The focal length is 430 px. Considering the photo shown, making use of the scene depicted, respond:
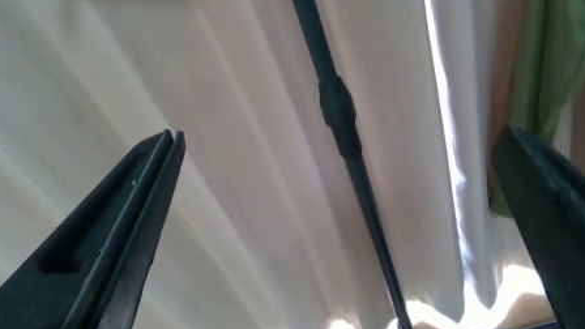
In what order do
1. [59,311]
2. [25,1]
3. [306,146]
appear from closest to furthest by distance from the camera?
[59,311] < [25,1] < [306,146]

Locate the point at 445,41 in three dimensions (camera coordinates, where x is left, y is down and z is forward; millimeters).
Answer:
(-207, -167, 571)

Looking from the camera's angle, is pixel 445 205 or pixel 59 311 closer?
pixel 59 311

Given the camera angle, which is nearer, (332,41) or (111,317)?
(111,317)

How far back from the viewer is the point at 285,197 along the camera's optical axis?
800 millimetres

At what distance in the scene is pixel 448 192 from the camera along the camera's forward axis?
2.484ft

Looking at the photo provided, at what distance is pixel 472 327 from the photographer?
3.309 feet

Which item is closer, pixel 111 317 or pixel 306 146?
pixel 111 317

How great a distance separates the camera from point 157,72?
0.577m

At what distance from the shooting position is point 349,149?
18.56 inches

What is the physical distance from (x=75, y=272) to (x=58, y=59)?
0.558m

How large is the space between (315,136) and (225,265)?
14.33 inches

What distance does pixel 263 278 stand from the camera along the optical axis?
0.883m

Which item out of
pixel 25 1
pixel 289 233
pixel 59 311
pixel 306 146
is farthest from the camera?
pixel 289 233

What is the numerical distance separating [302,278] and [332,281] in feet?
0.256

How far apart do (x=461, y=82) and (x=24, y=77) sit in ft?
1.971

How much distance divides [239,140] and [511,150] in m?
0.568

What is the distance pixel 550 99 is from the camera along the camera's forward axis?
0.615m

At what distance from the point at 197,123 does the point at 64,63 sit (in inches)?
7.46

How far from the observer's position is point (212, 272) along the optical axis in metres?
0.907

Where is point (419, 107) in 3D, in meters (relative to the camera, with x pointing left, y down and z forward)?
(-0.193, -0.087, 0.648)

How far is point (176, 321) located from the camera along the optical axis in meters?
0.975

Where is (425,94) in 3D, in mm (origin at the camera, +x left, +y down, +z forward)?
(-195, -104, 628)
